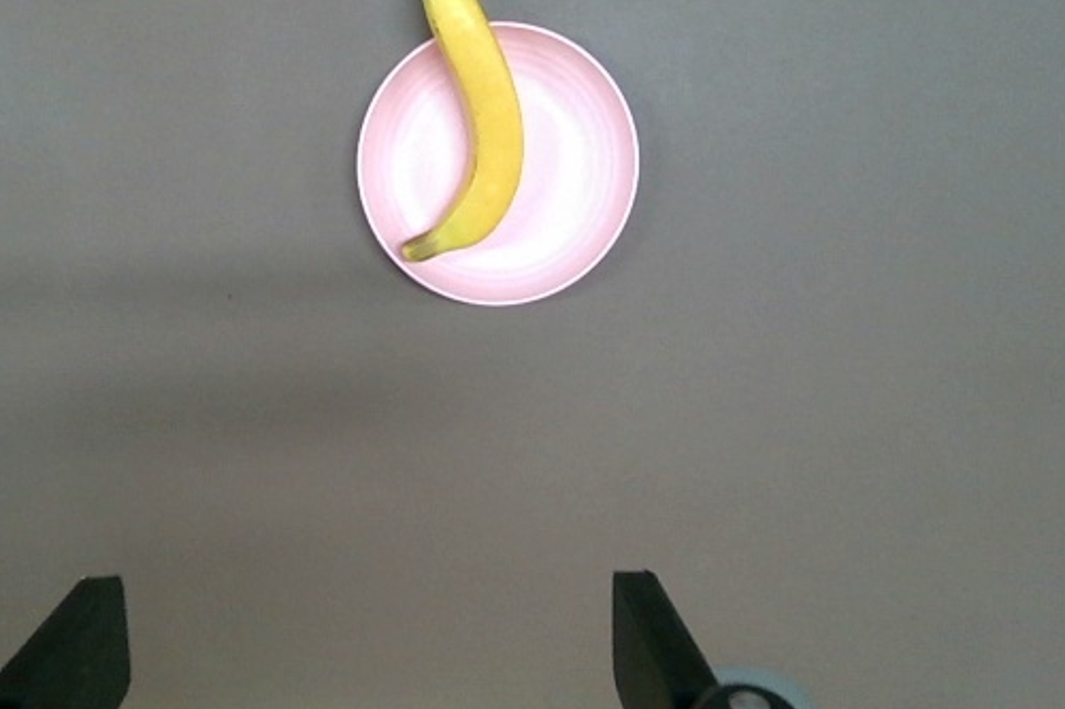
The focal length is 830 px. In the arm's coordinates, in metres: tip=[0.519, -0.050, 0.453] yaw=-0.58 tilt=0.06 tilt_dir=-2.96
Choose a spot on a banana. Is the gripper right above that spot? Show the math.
Banana: at (473, 54)
Where the gripper would land: (429, 274)
Gap right in the image ≈ 0.030 m
Gap up in the image ≈ 0.149 m
Image right, in the arm's axes = (cos(yaw), sin(yaw)) = (cos(-0.58), sin(-0.58)) = (0.836, -0.548)
Image up, in the arm's axes = (-sin(yaw), cos(yaw)) = (0.548, 0.836)
Move = gap right × image right + gap up × image up = 0.030 × (0.836, -0.548) + 0.149 × (0.548, 0.836) = (0.107, 0.108) m
Goal = tip + move = (0.519, -0.050) + (0.107, 0.108) = (0.626, 0.058) m
Length of the move = √(0.107² + 0.108²) = 0.152 m
Lined up (within 0.02 m)? 0.152 ≥ 0.02, so no
